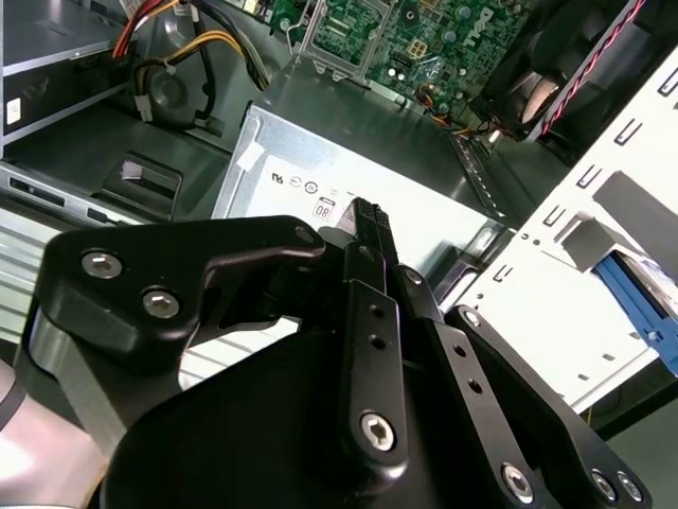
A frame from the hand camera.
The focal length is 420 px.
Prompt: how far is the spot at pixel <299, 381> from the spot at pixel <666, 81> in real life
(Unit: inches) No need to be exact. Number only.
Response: 7

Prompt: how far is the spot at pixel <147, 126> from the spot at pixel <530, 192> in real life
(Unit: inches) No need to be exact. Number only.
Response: 11

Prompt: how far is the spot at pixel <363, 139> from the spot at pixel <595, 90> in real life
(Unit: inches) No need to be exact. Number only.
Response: 4

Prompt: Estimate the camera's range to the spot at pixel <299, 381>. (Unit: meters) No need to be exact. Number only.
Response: 0.08

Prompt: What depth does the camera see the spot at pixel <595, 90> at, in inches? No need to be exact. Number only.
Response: 7

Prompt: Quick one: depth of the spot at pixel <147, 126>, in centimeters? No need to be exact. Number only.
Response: 33

